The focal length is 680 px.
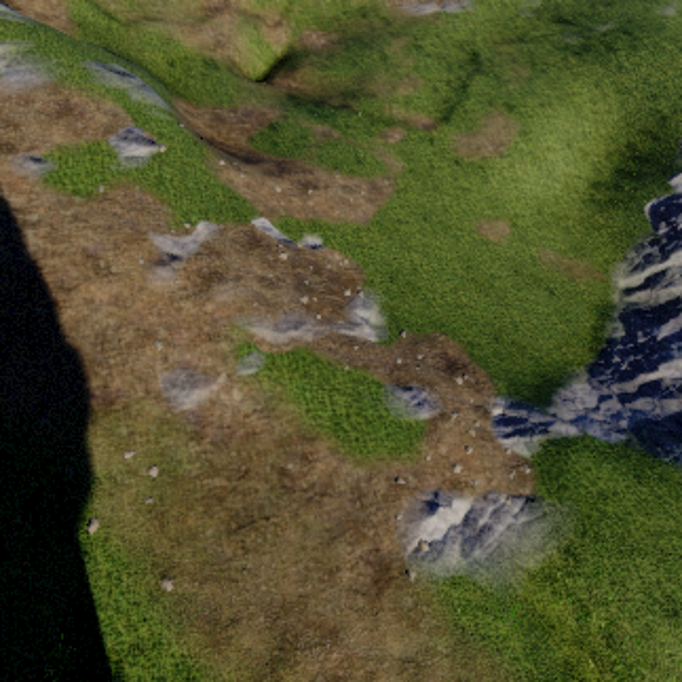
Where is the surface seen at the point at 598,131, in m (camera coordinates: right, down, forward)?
(14.32, -11.66, 35.80)

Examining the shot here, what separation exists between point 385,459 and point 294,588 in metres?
4.38

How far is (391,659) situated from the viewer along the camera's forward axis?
1716 centimetres

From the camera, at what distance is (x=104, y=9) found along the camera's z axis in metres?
32.5

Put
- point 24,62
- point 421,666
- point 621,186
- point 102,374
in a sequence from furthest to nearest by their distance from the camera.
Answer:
point 621,186
point 24,62
point 102,374
point 421,666

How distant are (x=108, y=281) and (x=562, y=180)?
2409cm

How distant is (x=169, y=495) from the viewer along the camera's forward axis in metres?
18.0

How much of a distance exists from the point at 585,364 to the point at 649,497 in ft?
24.1

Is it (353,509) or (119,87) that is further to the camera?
(119,87)

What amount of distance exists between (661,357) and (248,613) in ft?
63.8

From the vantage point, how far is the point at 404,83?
35443mm

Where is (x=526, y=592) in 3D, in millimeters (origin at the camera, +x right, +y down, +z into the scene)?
(5003, 6497, 19643)

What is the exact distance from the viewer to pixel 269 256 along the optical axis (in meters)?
24.3

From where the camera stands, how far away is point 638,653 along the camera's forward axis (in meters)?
19.3

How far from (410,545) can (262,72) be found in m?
28.8

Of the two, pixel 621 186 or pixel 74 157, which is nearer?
pixel 74 157

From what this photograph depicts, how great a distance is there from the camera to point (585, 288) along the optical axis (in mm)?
31038

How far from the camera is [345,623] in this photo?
17.4 meters

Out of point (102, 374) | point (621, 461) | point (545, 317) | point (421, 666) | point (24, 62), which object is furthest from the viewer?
point (545, 317)

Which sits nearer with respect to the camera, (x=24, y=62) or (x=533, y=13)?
(x=24, y=62)

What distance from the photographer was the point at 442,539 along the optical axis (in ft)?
63.1

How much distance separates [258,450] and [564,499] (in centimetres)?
928

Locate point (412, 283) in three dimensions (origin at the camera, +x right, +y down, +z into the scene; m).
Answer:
(2.94, -2.47, 27.52)
